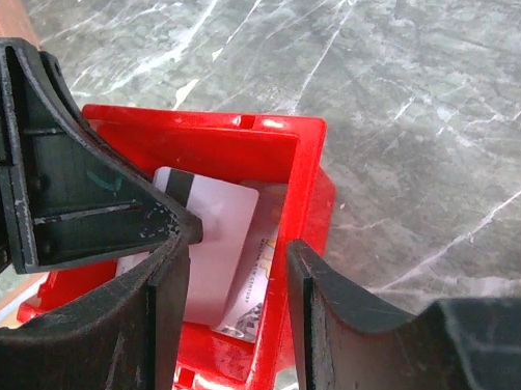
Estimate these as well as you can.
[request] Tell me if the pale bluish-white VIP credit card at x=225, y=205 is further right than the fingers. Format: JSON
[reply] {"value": false}
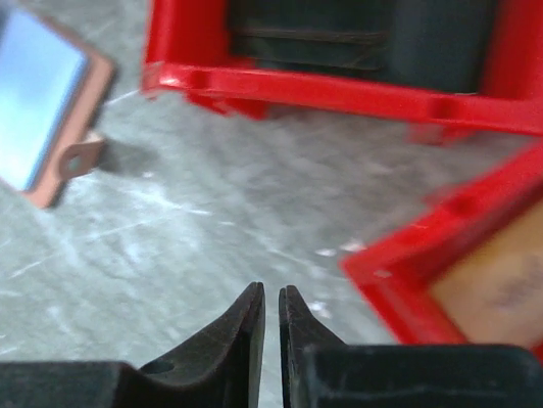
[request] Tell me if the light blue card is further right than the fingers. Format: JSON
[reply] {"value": false}
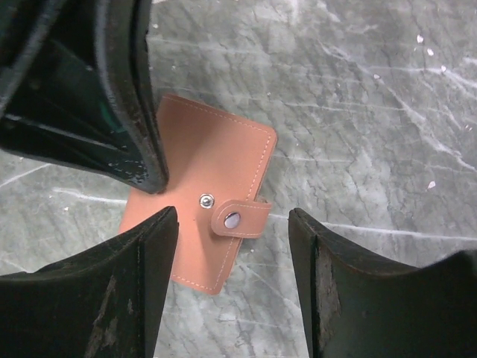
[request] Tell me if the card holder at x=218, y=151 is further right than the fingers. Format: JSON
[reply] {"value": false}
